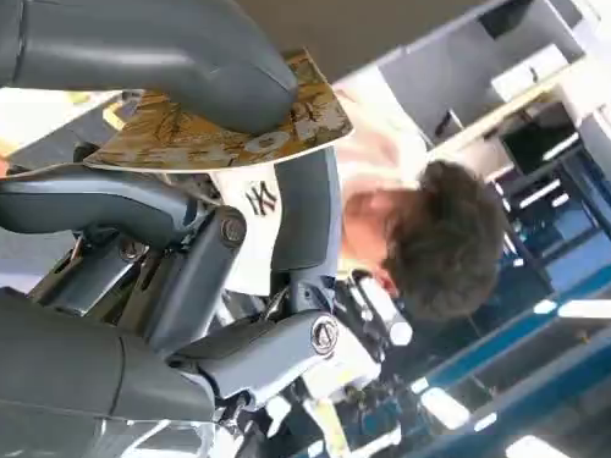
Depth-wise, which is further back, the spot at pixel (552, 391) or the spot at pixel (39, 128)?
The spot at pixel (552, 391).
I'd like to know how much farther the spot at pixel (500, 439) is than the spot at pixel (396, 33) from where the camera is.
384.9cm.
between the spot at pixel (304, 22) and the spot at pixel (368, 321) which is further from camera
The spot at pixel (368, 321).
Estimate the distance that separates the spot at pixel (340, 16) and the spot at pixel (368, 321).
197.2cm.
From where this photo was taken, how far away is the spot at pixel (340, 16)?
32.1cm.
